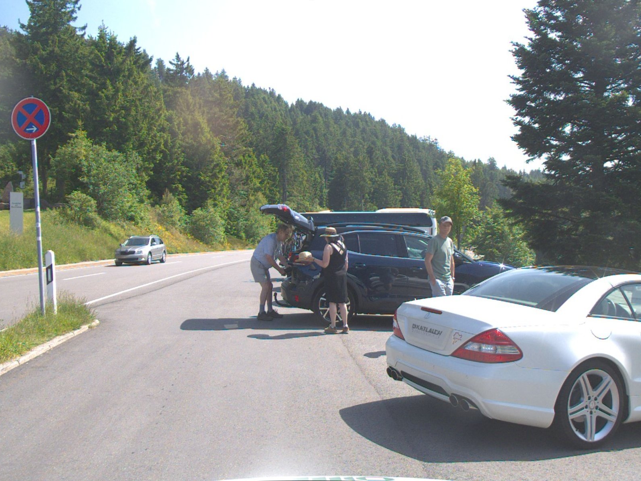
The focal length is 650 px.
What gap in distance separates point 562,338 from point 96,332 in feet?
23.7

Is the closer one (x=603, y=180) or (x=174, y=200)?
(x=603, y=180)

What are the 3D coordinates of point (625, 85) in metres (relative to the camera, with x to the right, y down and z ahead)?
(9.09, -4.39, 19.43)

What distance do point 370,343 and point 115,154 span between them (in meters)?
45.8

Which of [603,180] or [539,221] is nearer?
[603,180]

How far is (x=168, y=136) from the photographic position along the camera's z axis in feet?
249

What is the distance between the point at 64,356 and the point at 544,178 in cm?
1512

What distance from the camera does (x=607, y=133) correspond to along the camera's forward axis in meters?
18.3

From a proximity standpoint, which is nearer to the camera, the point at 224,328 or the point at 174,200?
the point at 224,328

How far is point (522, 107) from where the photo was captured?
2143 cm

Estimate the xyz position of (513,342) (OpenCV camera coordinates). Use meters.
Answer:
(1.41, 0.72, 4.77)

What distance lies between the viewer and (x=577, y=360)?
16.0 ft

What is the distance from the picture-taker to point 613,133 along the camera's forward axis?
18134mm

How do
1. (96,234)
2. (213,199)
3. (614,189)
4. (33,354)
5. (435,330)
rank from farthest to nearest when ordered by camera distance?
(213,199), (96,234), (614,189), (33,354), (435,330)

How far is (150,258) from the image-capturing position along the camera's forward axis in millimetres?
33566

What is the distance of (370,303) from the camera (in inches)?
425

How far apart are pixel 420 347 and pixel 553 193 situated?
15.1 metres

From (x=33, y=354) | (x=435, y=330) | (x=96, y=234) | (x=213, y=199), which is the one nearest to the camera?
(x=435, y=330)

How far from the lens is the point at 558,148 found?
1940cm

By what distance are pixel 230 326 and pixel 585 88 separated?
571 inches

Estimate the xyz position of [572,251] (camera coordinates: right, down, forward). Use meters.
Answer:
(7.34, 0.31, 19.01)

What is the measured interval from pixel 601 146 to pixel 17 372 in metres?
17.3

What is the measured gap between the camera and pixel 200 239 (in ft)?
240
